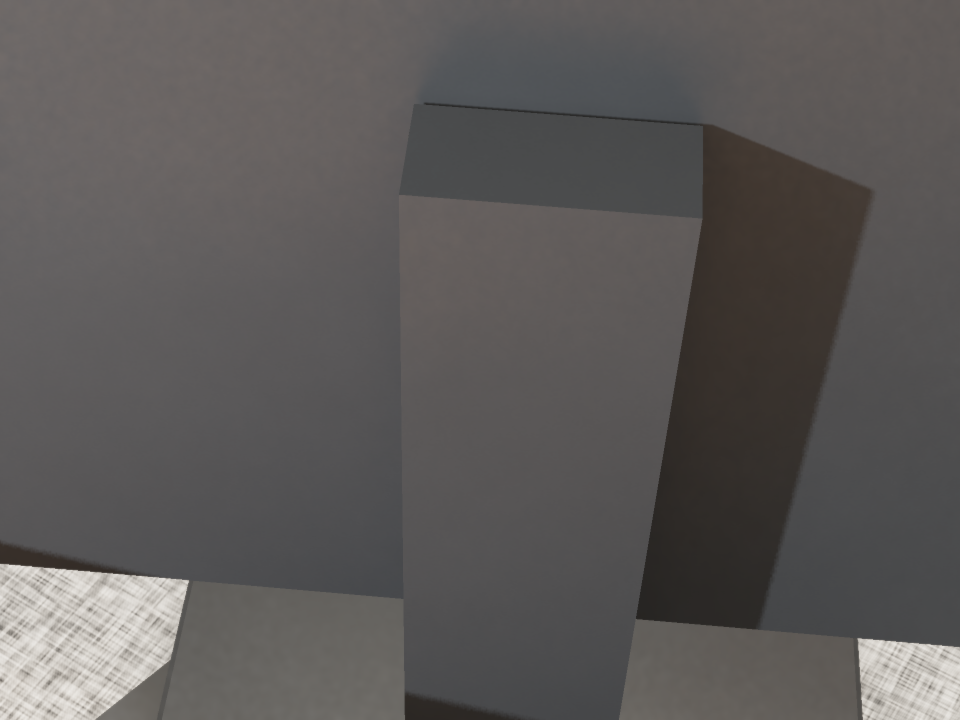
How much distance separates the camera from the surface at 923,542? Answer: 43.7 cm
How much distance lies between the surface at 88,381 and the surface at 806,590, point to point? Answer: 18.5 cm
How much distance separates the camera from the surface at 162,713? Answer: 56.1 cm
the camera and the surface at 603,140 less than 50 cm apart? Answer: yes
